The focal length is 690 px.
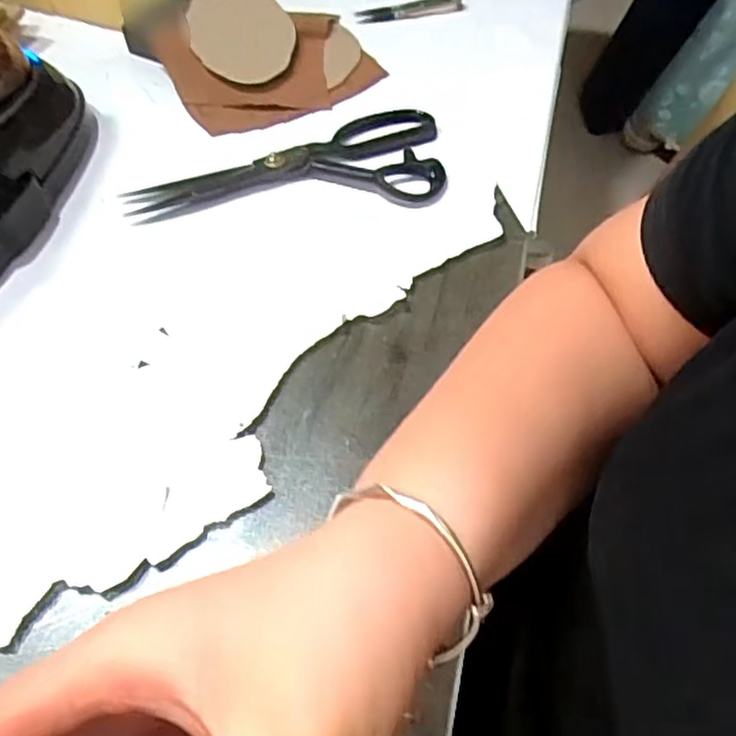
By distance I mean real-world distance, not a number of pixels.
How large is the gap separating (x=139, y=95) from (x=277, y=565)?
0.52 meters

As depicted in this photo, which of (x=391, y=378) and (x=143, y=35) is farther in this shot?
(x=143, y=35)

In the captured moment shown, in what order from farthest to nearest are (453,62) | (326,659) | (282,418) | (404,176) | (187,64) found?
(453,62) > (187,64) > (404,176) > (282,418) > (326,659)

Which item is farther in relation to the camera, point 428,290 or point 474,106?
point 474,106

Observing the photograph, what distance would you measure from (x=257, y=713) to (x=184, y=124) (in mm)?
512

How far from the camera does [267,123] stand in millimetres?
567

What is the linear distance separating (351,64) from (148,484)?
436 millimetres

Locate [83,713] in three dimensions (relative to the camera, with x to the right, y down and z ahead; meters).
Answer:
(-0.069, 0.083, 0.166)

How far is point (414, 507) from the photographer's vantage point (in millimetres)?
215

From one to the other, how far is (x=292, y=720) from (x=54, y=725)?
59 millimetres

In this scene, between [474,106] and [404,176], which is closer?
[404,176]

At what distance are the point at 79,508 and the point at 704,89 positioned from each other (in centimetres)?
151.5

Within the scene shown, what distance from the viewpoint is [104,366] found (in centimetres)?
43.2

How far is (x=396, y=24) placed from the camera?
669 millimetres

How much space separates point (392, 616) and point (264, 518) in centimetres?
20.1

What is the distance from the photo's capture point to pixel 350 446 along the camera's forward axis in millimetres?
408

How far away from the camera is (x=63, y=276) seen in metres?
0.48

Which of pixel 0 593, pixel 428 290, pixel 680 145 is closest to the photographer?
pixel 0 593

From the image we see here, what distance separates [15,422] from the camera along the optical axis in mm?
417

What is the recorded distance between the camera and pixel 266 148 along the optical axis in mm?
578

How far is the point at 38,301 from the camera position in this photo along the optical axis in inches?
18.64

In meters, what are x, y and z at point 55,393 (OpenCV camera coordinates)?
(-0.194, 0.016, 0.425)

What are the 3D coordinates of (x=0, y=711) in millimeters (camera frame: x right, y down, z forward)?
(-92, 86, 171)
